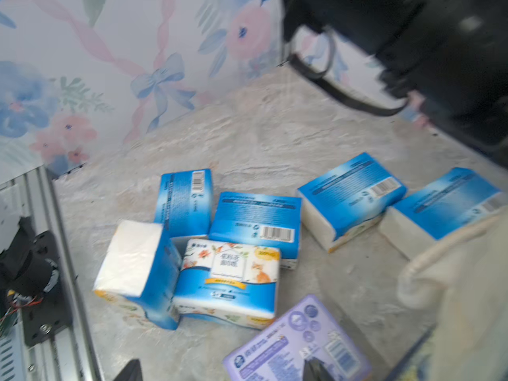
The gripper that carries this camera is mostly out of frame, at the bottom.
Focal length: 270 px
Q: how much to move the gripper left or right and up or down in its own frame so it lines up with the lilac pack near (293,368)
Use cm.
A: Right 7.1 cm; down 17.9 cm
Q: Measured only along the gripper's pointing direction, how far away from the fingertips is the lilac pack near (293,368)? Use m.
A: 0.136 m
